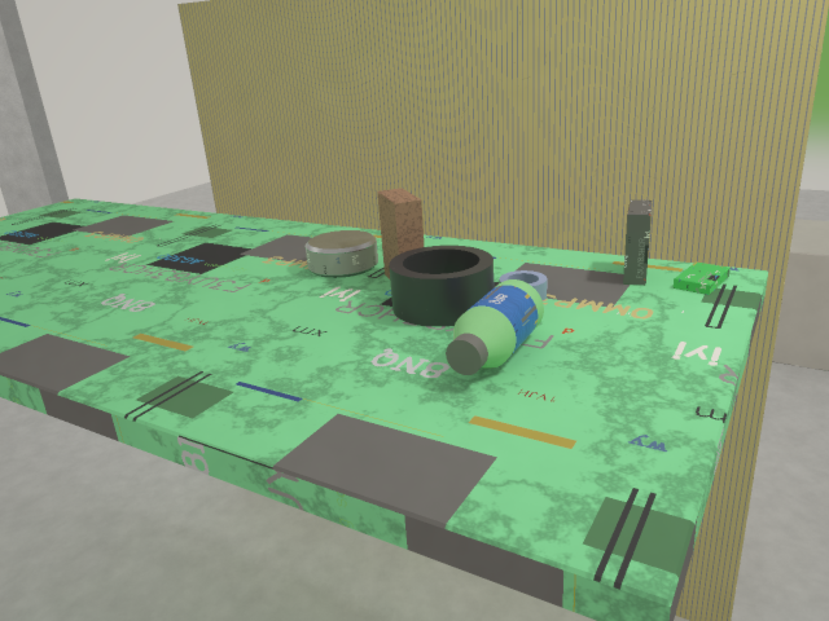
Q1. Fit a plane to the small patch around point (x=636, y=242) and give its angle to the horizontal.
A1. 90°

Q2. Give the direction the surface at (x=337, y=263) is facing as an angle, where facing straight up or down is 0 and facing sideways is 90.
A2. 90°

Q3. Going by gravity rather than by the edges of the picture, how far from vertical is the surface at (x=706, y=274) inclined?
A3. 90°

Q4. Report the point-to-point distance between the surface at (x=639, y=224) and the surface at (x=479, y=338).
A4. 26 centimeters

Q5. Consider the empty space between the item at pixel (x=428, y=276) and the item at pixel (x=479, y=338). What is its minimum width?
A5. 2 centimeters

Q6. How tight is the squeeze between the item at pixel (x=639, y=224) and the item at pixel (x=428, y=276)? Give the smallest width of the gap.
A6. 14 centimeters

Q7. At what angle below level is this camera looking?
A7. 23°

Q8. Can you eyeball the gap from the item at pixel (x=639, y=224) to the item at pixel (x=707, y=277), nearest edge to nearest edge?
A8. 3 centimeters

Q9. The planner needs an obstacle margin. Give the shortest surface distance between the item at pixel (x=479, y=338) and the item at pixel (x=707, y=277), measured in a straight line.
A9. 18 centimeters

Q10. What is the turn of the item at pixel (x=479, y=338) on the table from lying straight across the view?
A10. 60°

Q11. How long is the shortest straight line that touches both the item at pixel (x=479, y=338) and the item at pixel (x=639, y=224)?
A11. 15 centimeters

